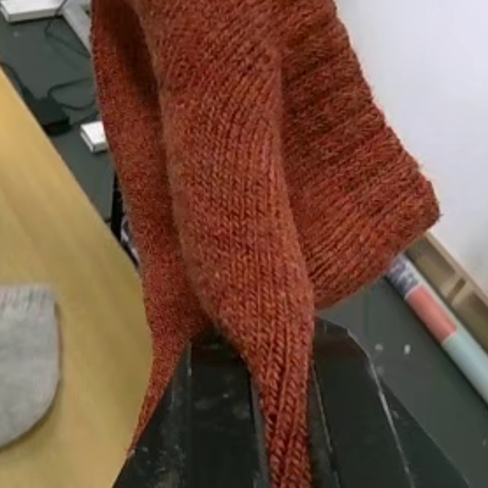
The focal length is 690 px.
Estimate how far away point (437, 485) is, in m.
0.064
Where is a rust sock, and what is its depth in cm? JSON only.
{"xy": [274, 193], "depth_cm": 8.7}
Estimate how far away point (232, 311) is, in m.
0.080
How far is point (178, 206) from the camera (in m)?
0.092
